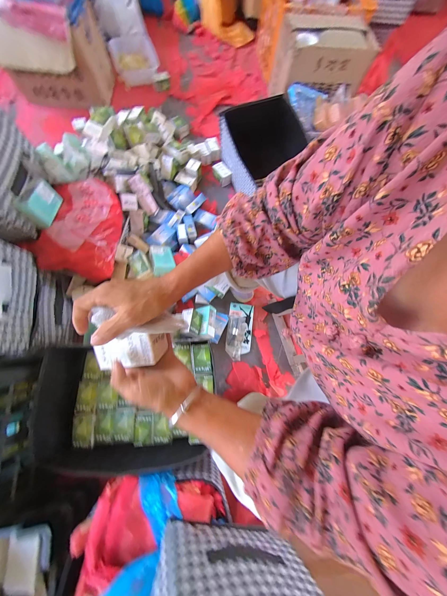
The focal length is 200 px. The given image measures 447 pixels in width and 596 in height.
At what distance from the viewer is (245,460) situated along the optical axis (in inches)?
8.70

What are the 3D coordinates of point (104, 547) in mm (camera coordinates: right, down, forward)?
(-247, 520, 418)

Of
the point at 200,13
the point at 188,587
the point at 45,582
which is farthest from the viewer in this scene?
the point at 200,13

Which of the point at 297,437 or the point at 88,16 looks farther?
the point at 88,16

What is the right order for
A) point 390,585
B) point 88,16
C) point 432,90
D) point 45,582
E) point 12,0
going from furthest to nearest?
point 88,16 → point 12,0 → point 45,582 → point 390,585 → point 432,90

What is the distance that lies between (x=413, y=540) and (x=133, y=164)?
105.0 centimetres

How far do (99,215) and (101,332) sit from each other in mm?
512

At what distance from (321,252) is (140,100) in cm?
146.0

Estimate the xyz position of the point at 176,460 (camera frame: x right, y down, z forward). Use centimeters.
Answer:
(-11.4, 39.8, 49.2)

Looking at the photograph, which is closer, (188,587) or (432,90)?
(432,90)

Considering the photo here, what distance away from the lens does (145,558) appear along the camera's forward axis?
0.42 m

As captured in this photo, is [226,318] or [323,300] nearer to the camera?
[323,300]

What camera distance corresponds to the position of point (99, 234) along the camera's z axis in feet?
1.98

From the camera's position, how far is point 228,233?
27.5 centimetres

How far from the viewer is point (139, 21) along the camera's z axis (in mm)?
1038

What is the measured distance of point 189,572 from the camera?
0.32 metres

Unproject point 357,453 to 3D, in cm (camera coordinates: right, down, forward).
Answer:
(12.9, 14.9, 19.3)

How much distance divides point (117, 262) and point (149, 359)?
1.800 ft

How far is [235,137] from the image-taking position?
0.90 meters

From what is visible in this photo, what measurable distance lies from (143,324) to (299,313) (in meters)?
0.23

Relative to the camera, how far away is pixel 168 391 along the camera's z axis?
245mm

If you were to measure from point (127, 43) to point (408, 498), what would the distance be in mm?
1909

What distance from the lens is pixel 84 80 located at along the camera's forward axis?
88.7 centimetres
